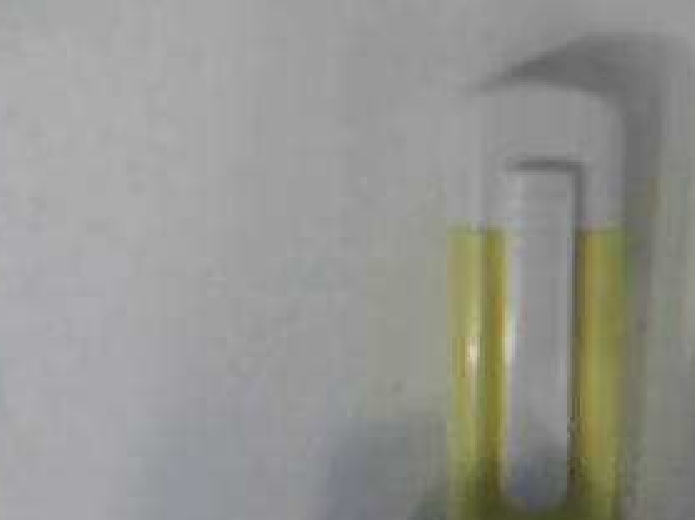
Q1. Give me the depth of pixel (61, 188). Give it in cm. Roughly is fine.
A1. About 12 centimetres.

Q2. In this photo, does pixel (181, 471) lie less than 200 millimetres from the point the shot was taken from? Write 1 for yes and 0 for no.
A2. 1

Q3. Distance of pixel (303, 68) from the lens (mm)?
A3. About 114 millimetres.

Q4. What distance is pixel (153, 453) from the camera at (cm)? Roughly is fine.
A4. About 12 centimetres.

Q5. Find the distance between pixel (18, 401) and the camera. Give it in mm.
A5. About 122 millimetres.

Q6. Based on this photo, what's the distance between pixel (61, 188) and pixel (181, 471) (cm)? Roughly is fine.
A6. About 3 centimetres.

